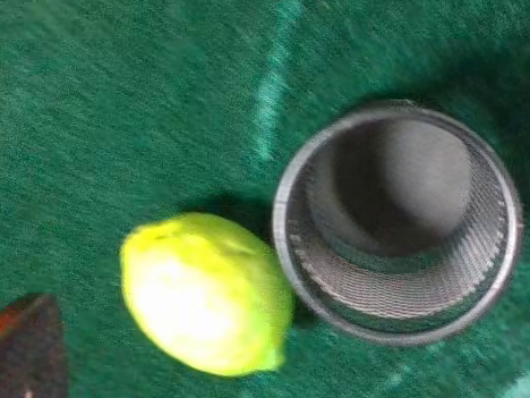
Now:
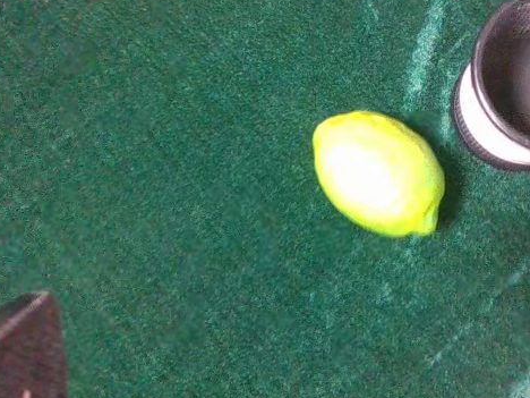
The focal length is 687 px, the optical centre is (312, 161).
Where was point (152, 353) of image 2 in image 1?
out of view
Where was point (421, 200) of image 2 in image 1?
[252, 348]
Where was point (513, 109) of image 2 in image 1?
[384, 187]
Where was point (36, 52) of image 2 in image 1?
out of view
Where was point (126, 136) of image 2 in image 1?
out of view
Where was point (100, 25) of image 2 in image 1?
out of view
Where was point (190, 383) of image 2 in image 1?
out of view
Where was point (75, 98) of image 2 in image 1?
out of view
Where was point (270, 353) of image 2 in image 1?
out of view
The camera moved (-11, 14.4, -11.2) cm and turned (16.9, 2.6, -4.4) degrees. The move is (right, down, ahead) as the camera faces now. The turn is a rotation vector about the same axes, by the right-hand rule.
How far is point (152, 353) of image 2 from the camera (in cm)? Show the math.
Same point in image 1: out of view, so can't triangulate
Depth by eye ≈ 43.2 cm
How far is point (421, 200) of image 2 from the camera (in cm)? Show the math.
Same point in image 1: (252, 348)
Lens distortion: small
With the camera's turn undone = (252, 348) rotated by (-16.9, -2.6, 4.4) degrees = (185, 587)
Parallax in y = 587 - 200 = 387 px
Pixels from centre = 587 - 161 = 426 px
Depth = (focal length · move down - pixels from centre · move ahead) / parallax = (687 · 14.4 - 426 · (-11.2)) / 387 = (9892.8 - (-4771.2)) / 387 = 14664 / 387 = 37.9 cm
